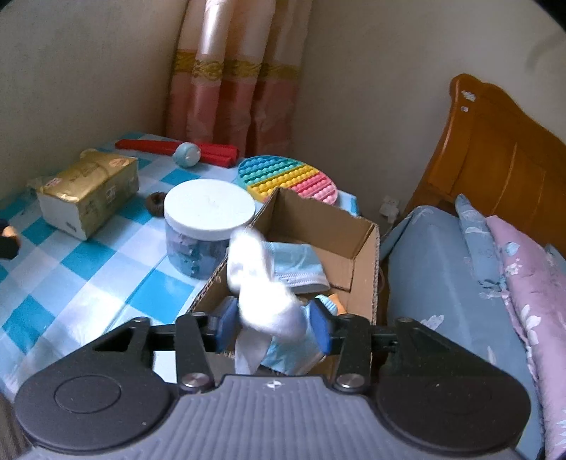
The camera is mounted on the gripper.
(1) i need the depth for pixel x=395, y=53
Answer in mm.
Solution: 781 millimetres.
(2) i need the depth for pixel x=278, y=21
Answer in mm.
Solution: 577 millimetres.
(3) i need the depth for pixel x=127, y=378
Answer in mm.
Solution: 55 millimetres.
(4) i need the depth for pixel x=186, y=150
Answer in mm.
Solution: 426 millimetres.
